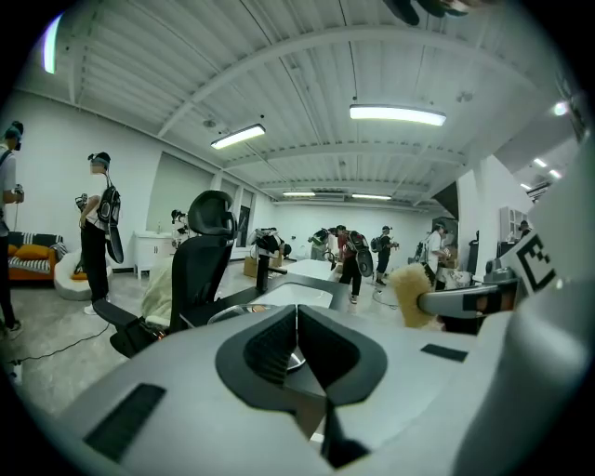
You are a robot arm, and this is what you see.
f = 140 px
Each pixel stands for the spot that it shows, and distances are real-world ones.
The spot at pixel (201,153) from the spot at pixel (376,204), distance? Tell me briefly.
Somewhere around 5.23 m.
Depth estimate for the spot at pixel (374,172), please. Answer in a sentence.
Its depth is about 3.12 m.
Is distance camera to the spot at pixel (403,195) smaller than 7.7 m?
Yes.
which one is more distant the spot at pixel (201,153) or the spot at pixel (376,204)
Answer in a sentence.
The spot at pixel (376,204) lies farther out.
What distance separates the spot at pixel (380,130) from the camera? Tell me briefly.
Around 1.74 m.
